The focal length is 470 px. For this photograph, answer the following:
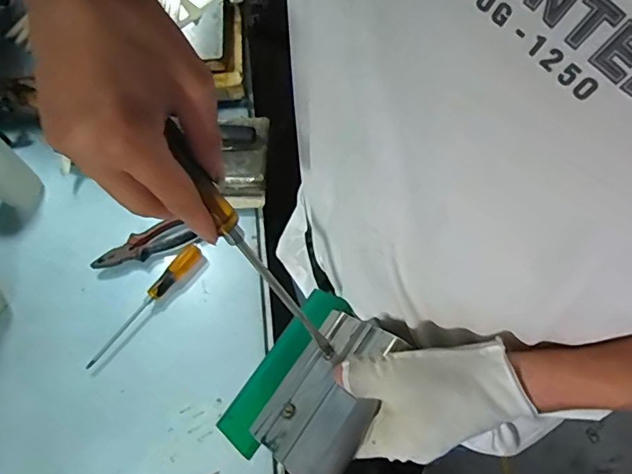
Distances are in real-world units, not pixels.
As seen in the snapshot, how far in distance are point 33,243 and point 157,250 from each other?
0.246 meters

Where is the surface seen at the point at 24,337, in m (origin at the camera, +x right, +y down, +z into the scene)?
(-0.459, 0.159, 0.734)

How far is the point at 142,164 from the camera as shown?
23.0 cm

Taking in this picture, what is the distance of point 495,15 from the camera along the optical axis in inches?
6.77

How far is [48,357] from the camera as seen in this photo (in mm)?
718

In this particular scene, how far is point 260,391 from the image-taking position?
0.408m

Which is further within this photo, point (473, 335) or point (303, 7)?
point (473, 335)

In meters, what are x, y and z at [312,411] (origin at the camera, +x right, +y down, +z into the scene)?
(-0.003, 0.132, 0.353)

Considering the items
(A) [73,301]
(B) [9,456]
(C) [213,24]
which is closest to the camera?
(B) [9,456]

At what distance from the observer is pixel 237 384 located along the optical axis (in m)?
0.707

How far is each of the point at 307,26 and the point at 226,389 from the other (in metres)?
0.562

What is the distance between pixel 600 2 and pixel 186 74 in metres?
0.176

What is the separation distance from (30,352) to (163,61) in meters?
0.681

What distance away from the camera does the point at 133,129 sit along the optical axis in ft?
0.714

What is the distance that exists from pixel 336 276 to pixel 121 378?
478mm

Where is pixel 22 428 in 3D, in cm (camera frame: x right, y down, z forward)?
(-43.0, 28.1, 68.2)

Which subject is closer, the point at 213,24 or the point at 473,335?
the point at 473,335

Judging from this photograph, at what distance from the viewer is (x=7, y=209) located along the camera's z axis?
2.870 ft

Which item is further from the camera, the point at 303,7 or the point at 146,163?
the point at 303,7

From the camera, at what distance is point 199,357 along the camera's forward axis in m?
0.731

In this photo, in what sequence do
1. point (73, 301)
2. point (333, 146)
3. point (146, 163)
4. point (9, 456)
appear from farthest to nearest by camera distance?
point (73, 301) > point (9, 456) > point (333, 146) > point (146, 163)

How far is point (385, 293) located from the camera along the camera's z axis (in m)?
0.351

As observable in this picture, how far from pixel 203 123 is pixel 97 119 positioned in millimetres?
59
